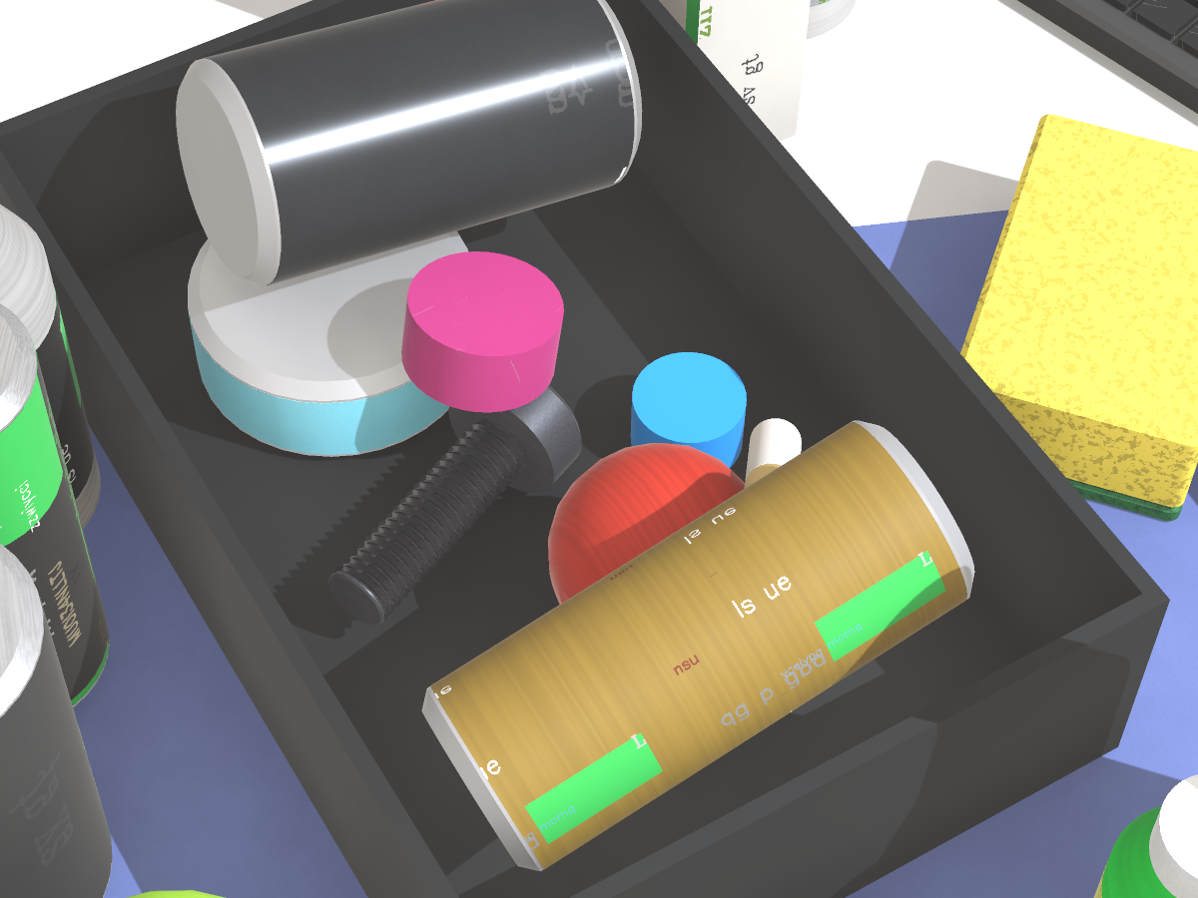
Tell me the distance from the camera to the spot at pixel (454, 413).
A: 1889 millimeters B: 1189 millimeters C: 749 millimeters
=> C
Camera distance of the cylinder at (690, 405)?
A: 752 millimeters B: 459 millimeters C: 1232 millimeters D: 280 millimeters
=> A
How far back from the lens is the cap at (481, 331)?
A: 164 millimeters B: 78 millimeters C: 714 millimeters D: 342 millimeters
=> C
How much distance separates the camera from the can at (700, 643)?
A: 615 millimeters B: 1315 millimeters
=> A
